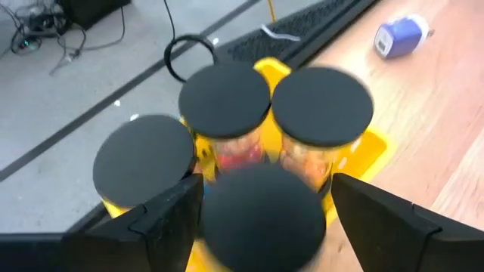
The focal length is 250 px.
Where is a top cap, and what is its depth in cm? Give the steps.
Position in the image: (224, 100)
Edges: (178, 100), (269, 100)
Size in the image = 269 - 178 = 91 px
True size ≈ 4.4 cm
Distance = focal length * true size / size in the image = 250 * 4.4 / 91 = 12.1 cm
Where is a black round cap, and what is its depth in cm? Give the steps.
Position in the image: (321, 99)
Edges: (272, 107), (373, 107)
Size in the image = 373 - 272 = 101 px
True size ≈ 4.4 cm
Distance = focal length * true size / size in the image = 250 * 4.4 / 101 = 10.9 cm
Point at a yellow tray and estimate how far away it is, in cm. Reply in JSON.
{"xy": [365, 156], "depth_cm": 15.6}
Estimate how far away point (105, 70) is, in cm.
162.7
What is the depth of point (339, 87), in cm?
11.5
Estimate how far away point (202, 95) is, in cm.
12.1
